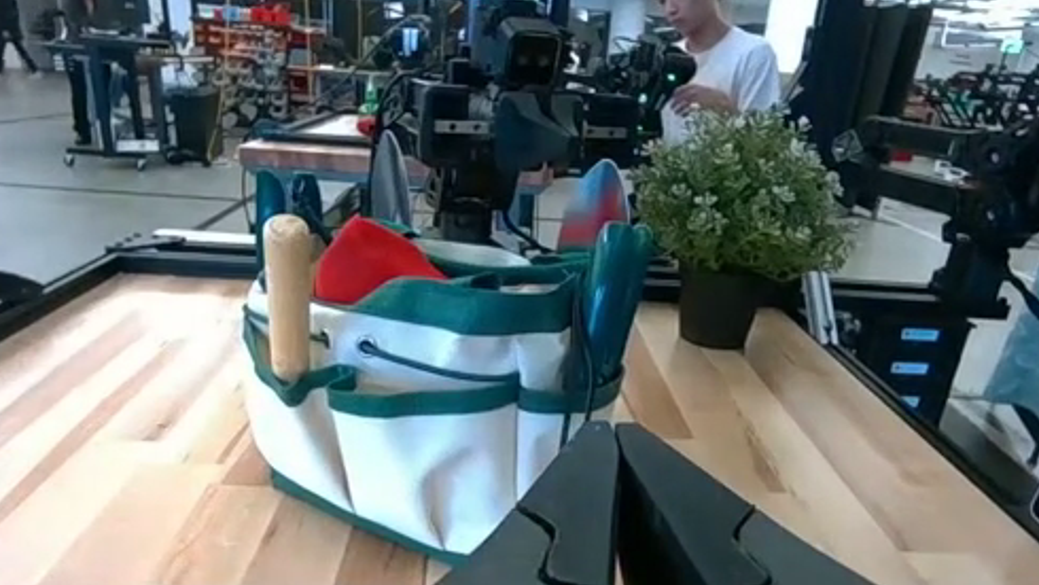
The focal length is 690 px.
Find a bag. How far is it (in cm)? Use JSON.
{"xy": [425, 422], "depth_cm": 30.3}
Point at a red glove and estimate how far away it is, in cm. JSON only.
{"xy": [367, 257], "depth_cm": 34.2}
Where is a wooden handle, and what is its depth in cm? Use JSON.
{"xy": [287, 251], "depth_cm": 26.7}
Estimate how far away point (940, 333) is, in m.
0.828
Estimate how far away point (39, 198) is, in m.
4.224
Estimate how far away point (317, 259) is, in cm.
36.9
